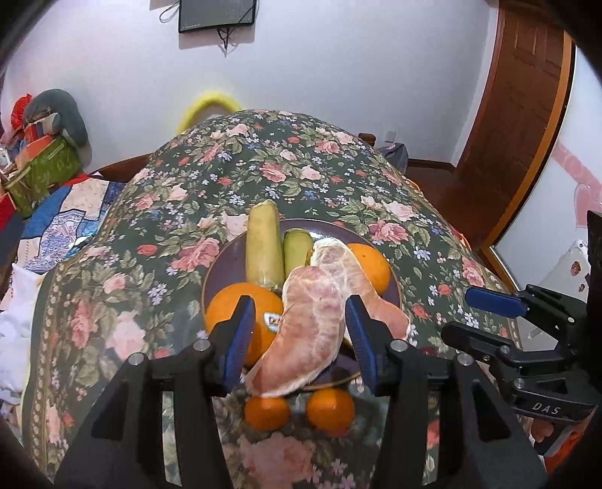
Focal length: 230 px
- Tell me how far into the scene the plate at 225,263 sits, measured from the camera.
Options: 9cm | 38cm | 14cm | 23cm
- 23cm
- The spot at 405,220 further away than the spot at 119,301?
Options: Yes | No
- Yes
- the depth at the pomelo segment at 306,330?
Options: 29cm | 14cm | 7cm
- 14cm
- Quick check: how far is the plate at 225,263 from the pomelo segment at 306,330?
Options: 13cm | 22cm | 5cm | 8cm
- 13cm
